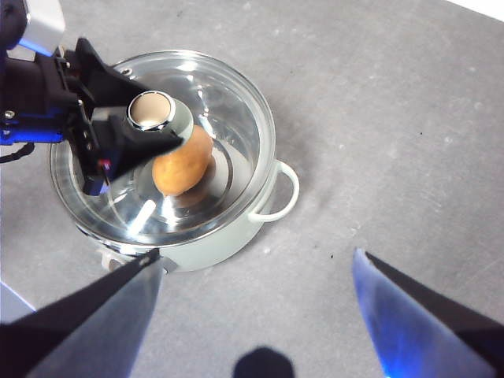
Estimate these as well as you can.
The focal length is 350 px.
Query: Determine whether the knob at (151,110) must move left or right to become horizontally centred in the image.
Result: Right
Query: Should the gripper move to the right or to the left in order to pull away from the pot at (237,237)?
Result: Right
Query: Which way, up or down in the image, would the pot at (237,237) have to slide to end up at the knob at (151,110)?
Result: Up
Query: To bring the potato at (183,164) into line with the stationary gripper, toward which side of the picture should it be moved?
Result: Right
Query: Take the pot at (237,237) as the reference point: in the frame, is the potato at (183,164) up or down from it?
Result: Up
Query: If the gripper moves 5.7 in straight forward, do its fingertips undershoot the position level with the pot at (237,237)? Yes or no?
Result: Yes
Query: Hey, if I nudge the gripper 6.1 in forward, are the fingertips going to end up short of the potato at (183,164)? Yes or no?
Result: Yes
